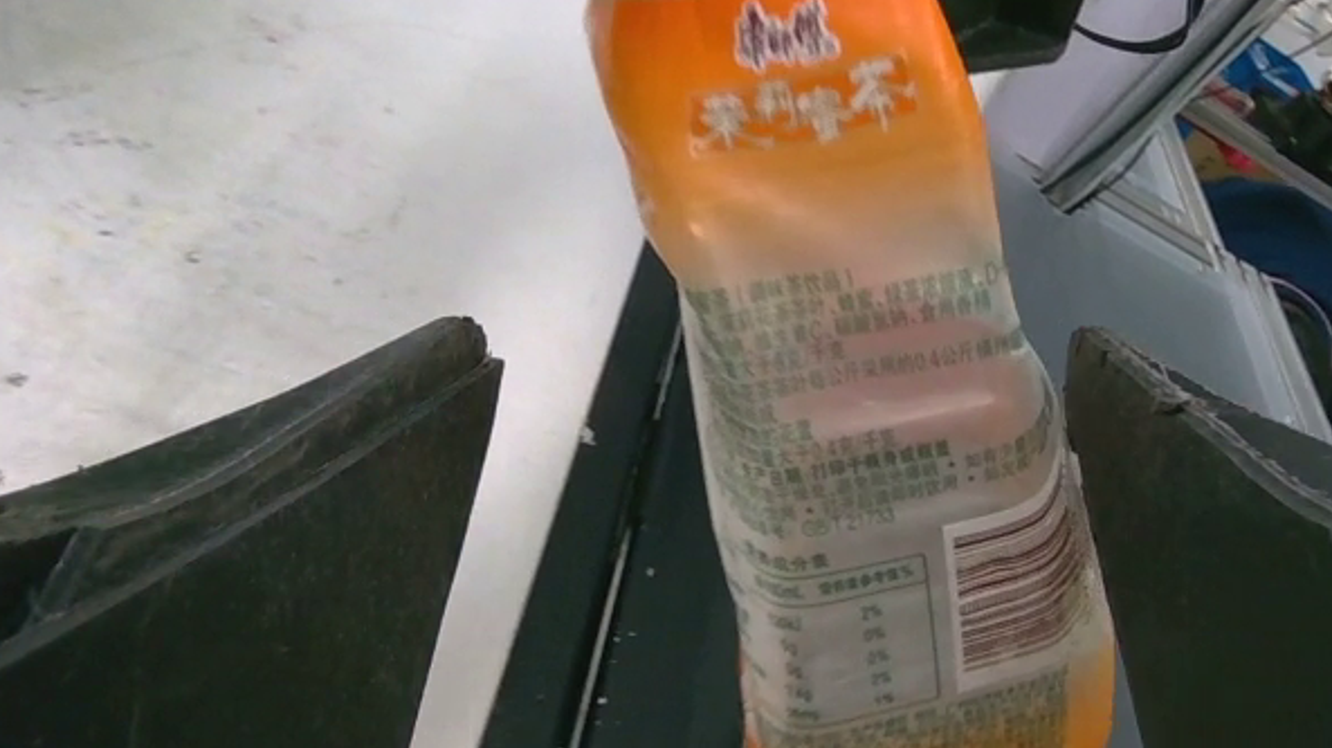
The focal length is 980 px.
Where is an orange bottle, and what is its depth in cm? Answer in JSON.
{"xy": [906, 553], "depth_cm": 11.8}
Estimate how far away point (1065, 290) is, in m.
0.766
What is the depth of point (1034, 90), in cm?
84.0
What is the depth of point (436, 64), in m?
0.550
